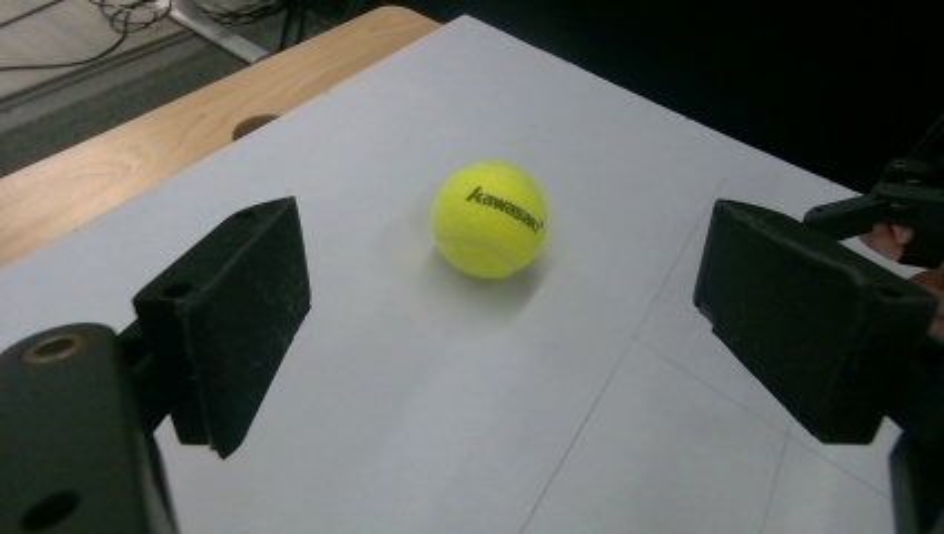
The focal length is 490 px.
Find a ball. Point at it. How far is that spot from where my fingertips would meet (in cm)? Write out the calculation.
Where the fingertips would meet: pixel (492, 246), depth ≈ 10.8 cm
Ball: pixel (490, 221), depth ≈ 25.0 cm
Forward = object depth - fingertip depth = 25.0 - 10.8 = 14.2 cm
Right of the fingertips ≈ 0.5 cm
Down from the fingertips ≈ -1.9 cm
Total distance = sqrt(forward^2 + right^2 + down^2) = sqrt(14.2^2 + 0.5^2 + (-1.9)^2) = 14.3 cm
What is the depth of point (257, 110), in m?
0.406
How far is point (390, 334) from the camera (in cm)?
26.6
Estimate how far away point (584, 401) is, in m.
0.255
